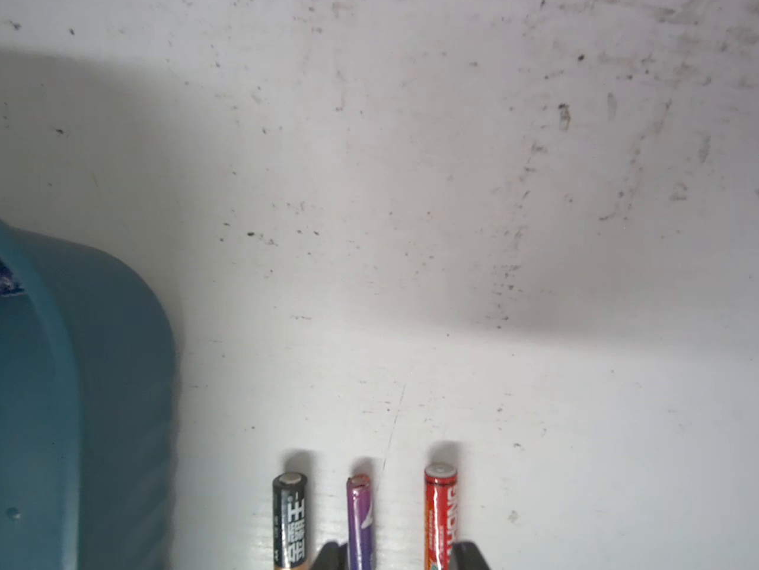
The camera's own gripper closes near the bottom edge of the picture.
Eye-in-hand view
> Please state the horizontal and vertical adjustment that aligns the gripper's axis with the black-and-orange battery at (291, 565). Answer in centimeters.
Go 4.0 cm left and 6.0 cm down.
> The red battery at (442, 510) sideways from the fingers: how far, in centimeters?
Maybe 1.9 cm right.
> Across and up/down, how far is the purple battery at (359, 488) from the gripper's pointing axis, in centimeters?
Move 1.3 cm left and 3.4 cm down.
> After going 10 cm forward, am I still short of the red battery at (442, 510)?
Nope
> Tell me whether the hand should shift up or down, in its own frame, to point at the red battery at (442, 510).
Shift down.
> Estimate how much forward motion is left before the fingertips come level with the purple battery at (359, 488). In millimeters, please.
That'd be 55 mm.
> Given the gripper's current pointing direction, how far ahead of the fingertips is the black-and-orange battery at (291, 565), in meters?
The black-and-orange battery at (291, 565): 0.042 m.
